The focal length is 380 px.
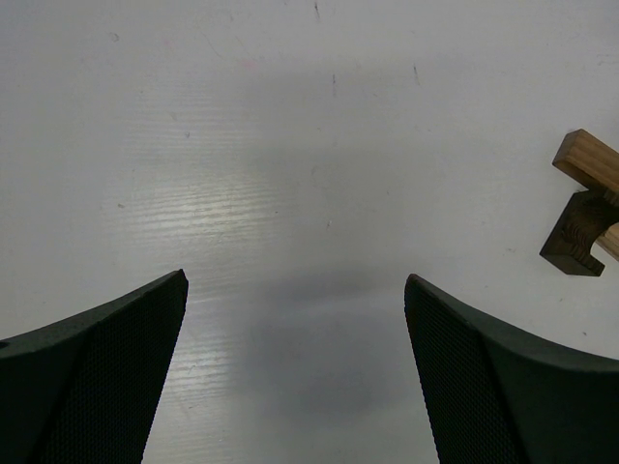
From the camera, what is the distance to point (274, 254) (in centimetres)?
26.3

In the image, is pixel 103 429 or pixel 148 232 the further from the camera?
pixel 148 232

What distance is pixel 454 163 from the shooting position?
285mm

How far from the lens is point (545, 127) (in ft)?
0.976

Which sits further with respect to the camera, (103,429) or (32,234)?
(32,234)

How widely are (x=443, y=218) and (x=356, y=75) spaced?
124 mm

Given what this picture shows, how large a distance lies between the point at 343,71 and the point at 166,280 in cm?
21.2

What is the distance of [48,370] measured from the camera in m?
0.071

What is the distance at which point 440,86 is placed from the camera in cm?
28.6

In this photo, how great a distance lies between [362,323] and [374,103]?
0.525 ft

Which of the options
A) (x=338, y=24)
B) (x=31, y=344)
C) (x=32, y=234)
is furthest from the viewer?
(x=338, y=24)

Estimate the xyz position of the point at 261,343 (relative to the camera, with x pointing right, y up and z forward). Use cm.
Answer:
(-3.2, -7.5, 25.9)

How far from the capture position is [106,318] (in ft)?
0.310

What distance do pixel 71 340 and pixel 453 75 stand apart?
0.300m

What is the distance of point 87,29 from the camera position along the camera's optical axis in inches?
9.93

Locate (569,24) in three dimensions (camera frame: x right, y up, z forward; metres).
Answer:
(0.213, 0.171, 0.305)

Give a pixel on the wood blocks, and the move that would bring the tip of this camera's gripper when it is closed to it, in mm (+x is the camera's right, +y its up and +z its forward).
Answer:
(590, 164), offset (221, 71, 136)

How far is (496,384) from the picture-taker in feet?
0.247
